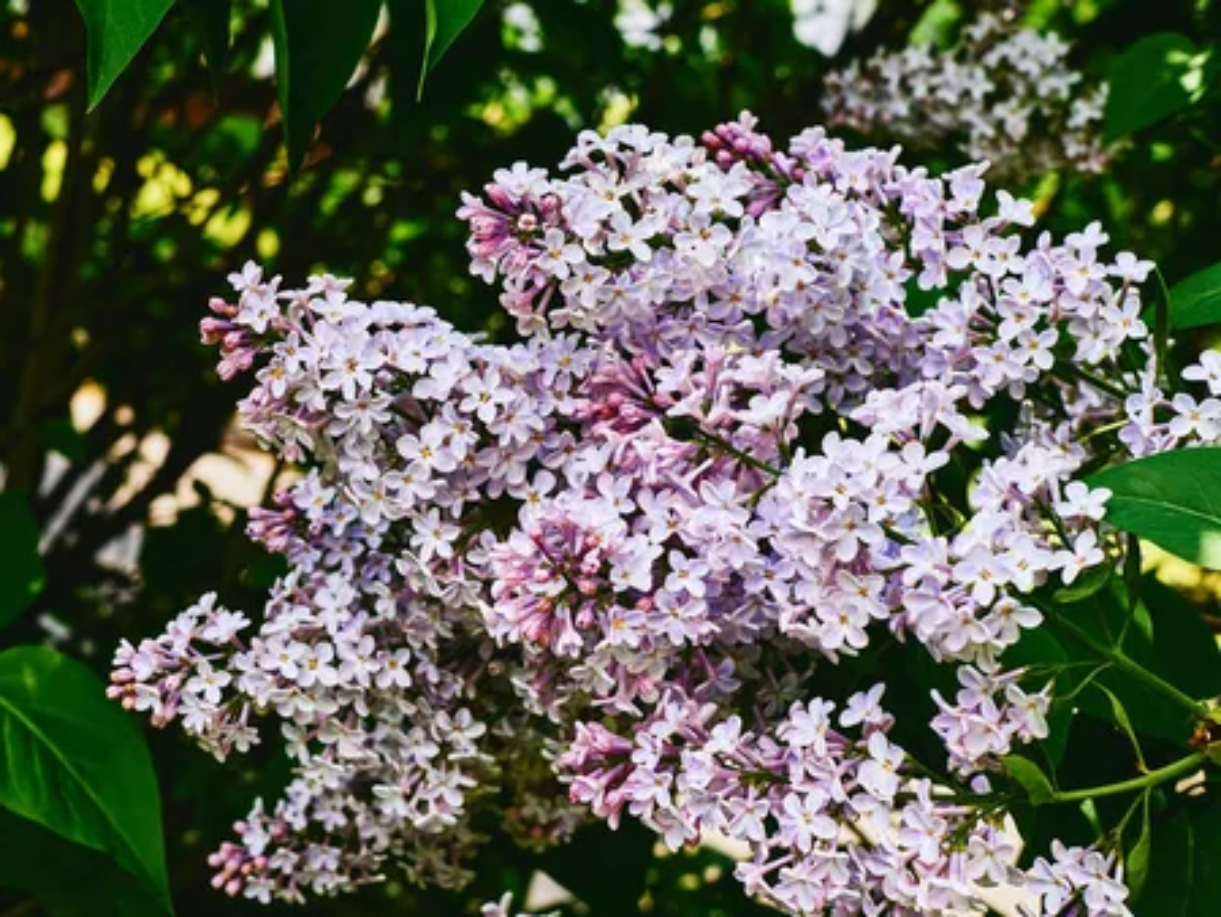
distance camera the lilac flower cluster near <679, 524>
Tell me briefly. Around 582 mm.
